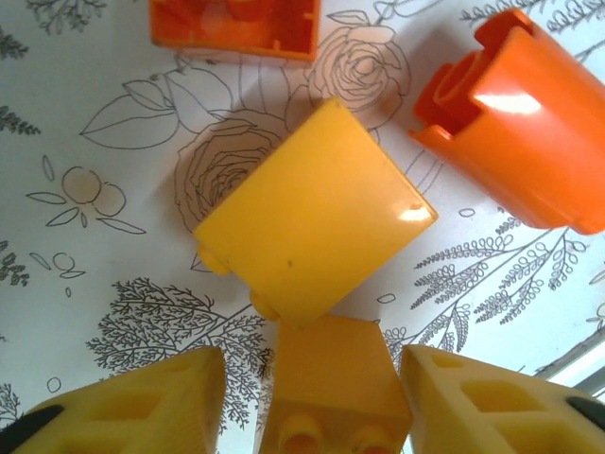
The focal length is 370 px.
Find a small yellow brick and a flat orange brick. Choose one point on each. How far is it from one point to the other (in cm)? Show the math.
Small yellow brick: pixel (326, 378), depth ~ 8.5 cm
Flat orange brick: pixel (236, 24), depth ~ 8.8 cm
Gap across the image ~ 8.7 cm
Depth gap = 8.8 - 8.5 = 0.3 cm
Total distance = sqrt(gap across the image**2 + depth gap**2) = sqrt(8.7**2 + 0.3**2) = 8.7 cm
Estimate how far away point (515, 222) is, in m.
0.106
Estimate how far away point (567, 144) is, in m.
0.069
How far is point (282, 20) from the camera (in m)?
0.087
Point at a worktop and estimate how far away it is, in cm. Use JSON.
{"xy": [85, 236], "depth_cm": 10.5}
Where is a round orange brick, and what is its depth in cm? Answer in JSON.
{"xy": [525, 123], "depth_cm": 6.8}
